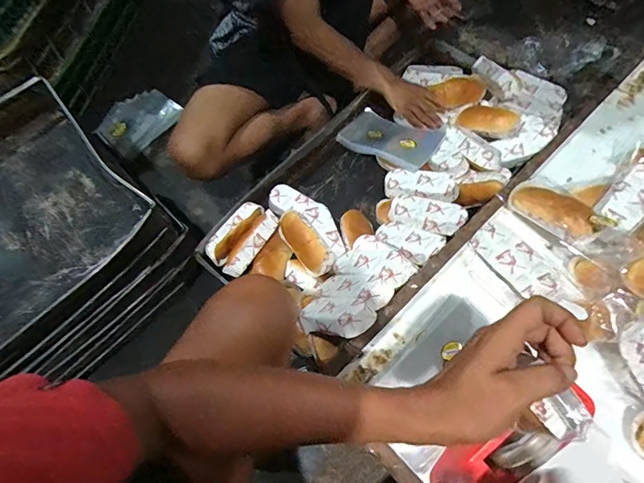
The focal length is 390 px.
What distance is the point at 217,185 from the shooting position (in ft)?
3.403

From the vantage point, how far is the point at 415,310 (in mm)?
619

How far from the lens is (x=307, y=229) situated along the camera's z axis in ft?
2.410

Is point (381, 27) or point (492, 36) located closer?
point (381, 27)

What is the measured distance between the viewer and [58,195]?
742 millimetres

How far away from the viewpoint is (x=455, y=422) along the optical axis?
28.7 cm

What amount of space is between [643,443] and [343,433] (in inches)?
19.00

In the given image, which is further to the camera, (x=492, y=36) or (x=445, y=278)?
(x=492, y=36)

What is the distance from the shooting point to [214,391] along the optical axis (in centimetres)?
34.7

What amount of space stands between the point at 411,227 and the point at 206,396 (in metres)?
0.522

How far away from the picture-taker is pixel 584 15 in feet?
4.762

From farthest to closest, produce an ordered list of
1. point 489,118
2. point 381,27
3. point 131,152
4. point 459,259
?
point 131,152, point 381,27, point 489,118, point 459,259

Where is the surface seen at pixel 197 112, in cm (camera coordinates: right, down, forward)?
(-28.2, -29.0, 86.3)

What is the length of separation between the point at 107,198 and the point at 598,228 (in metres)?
0.832

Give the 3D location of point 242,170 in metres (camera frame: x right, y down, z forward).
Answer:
(-0.215, -0.191, 1.036)

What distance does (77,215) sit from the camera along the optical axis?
733mm

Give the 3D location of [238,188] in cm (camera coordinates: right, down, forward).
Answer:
(-23.4, -14.8, 107.7)

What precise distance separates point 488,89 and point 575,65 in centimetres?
55.7

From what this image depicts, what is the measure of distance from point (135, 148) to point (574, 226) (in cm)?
113.5

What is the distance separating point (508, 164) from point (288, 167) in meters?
0.463

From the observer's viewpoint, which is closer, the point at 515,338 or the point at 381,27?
the point at 515,338

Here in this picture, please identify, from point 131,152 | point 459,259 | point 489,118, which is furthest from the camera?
point 131,152

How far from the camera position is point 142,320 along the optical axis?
861 mm
